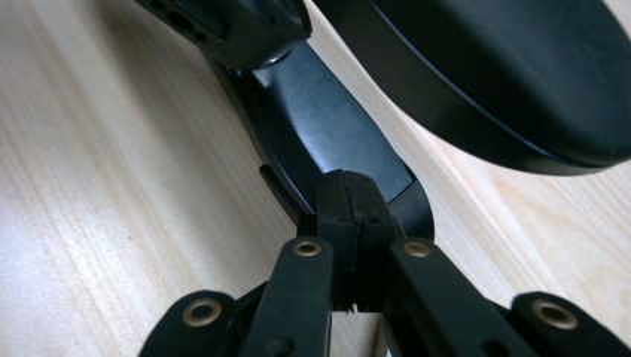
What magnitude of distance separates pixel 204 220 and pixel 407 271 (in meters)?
0.080

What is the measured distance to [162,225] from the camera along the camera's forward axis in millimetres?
114

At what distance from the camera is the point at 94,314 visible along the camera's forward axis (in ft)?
0.327

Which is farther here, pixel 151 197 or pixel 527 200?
pixel 527 200

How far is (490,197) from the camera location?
0.150 meters

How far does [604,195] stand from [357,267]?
0.554 feet

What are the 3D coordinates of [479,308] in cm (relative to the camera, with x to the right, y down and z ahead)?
(2.6, 2.1, 5.1)

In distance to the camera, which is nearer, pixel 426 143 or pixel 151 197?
pixel 151 197

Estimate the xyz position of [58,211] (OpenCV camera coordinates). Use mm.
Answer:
(-86, 11, 108)

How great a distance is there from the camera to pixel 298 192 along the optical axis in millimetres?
99

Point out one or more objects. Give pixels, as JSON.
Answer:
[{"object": "lid", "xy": [508, 76]}]

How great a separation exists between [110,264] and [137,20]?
0.106 metres

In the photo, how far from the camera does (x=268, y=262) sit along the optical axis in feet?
0.385

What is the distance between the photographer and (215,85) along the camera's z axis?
0.457 ft

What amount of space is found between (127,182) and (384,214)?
93 millimetres

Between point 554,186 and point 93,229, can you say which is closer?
point 93,229

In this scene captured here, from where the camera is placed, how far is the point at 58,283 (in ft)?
0.330

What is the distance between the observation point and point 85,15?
13.7cm
